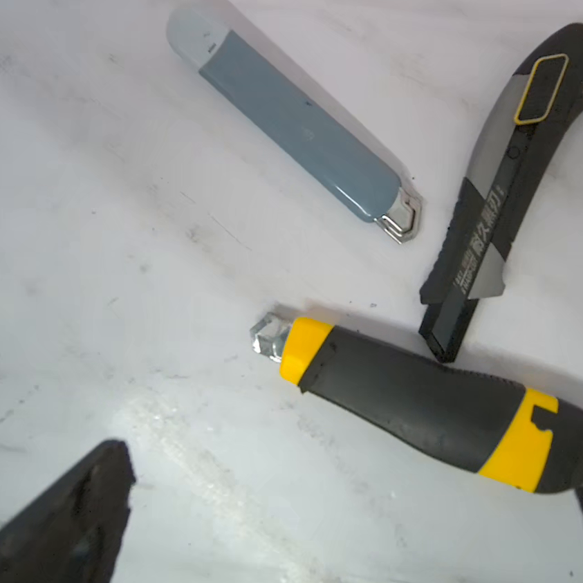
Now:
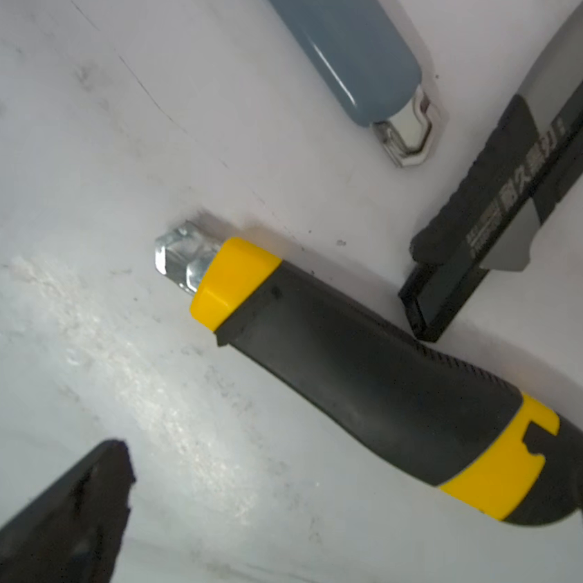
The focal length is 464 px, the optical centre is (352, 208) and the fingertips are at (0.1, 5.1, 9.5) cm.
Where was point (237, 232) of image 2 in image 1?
[302, 313]
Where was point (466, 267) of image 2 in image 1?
[462, 301]
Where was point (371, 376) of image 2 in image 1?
[410, 393]
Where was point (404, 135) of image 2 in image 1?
[398, 222]
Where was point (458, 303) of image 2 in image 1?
[462, 328]
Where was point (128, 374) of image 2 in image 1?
[245, 432]
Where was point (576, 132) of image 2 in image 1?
[510, 191]
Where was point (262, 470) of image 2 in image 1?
[350, 491]
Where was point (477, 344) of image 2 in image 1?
[488, 359]
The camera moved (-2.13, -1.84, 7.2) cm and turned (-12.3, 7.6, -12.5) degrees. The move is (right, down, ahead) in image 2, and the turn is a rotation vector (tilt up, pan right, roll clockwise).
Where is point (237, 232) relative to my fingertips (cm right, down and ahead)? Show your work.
Match in image 1: (302, 313)
Lens distortion: small, but non-square pixels can throw off triangulation
Estimated depth ≈ 16.2 cm
Right of the camera = (x − centre x) × depth / focal length = (237 − 352) × 16.2 / 464 = -4.0 cm
Down from the camera = (y − centre y) × depth / focal length = (232 − 208) × 16.2 / 464 = 0.8 cm
From the fingertips = (right, down, depth) − fingertips = (-4.0, 0.8, 16.2) − (0.1, 5.1, 9.5) = (-4.1, -4.3, 6.7) cm
Between the fingers? no
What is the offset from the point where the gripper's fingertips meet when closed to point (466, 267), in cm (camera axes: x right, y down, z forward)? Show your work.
Match in image 1: (462, 301)
Lens distortion: small
Without the rotation = (462, 301) rotated by (12.3, -7.6, 12.5) degrees = (386, 214)
Shift in x = 386 − 466 = -80 px
Pixels from centre = 386 − 352 = 34 px
Depth = (focal length × move right − pixels from centre × move ahead) / shift = (464 × (-2.13) − 34 × 7.2) / (-80) = (-988.32 − 244.8) / (-80) = -1233.12 / (-80) = 15.4 cm
Right of the camera ≈ 3.8 cm
Down from the camera ≈ 1.8 cm
From the fingertips = (right, down, depth) − fingertips = (3.8, 1.8, 15.4) − (0.1, 5.1, 9.5) = (3.7, -3.3, 5.9) cm
Between the fingers? no
